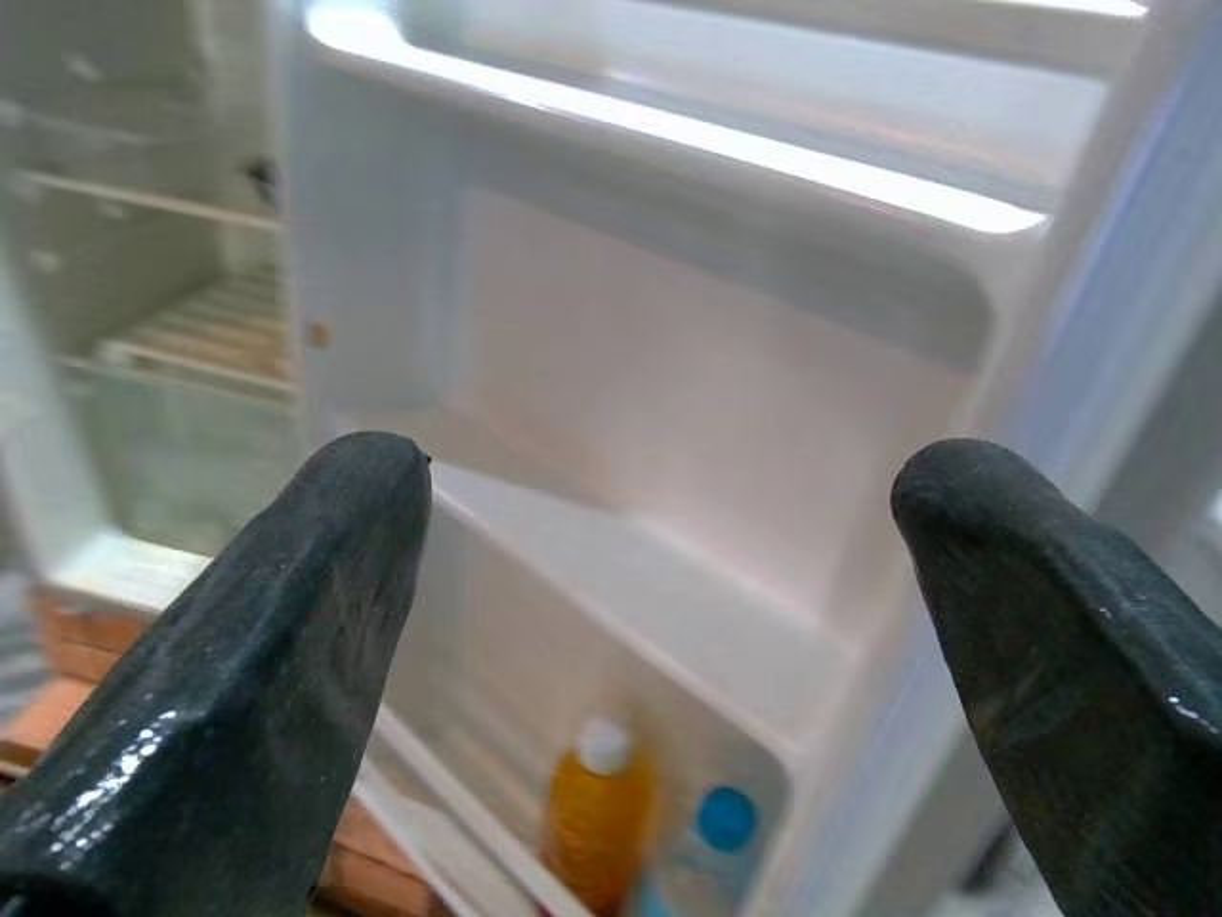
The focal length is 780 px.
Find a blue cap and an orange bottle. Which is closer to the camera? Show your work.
Blue cap: at (726, 818), depth ≈ 38.4 cm
Orange bottle: at (594, 810), depth ≈ 44.2 cm
Comparison: 38.4 < 44.2
Closer: blue cap
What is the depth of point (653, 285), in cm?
34.2
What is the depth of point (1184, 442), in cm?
21.6
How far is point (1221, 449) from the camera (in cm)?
21.9
